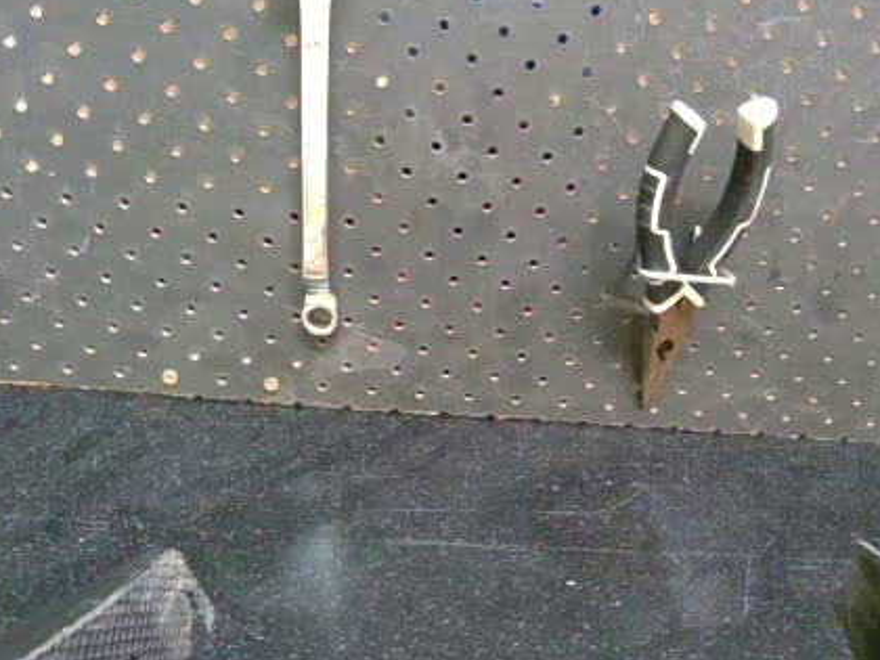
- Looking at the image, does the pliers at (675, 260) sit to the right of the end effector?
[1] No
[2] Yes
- [2]
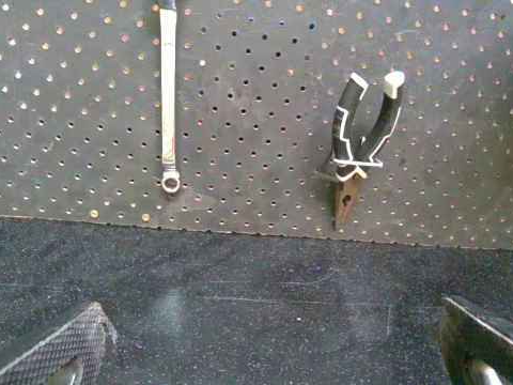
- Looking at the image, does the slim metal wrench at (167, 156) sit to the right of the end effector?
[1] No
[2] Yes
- [1]
